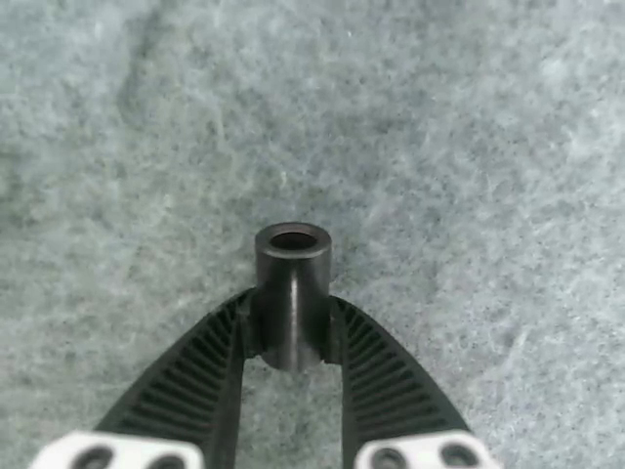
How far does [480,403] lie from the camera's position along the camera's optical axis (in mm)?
141

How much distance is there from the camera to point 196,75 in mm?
125

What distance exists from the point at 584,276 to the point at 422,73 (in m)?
0.08

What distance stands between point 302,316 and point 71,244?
0.231 ft

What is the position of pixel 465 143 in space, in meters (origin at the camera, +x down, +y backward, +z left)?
(-0.028, -0.133, -0.043)

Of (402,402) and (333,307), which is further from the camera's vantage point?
(333,307)

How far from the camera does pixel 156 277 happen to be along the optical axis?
13.0cm

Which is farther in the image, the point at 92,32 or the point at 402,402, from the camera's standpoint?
the point at 92,32

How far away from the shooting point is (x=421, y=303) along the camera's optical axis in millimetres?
137

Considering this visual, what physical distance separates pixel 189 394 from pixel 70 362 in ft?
0.20

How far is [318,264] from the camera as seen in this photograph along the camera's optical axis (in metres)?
0.11

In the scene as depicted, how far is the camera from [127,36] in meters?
0.12

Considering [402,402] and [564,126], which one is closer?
[402,402]

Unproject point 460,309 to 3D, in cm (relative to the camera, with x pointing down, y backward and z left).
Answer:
(2.3, -13.8, -4.3)

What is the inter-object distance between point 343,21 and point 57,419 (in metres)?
0.14

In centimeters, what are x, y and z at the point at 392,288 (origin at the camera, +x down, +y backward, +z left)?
(1.7, -13.6, -2.2)

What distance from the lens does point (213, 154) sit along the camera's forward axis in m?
0.13

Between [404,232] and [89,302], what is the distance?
0.10 metres

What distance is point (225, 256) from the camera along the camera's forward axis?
0.13m

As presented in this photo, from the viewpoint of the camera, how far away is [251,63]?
12.6 cm

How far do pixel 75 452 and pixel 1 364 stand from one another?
80 millimetres
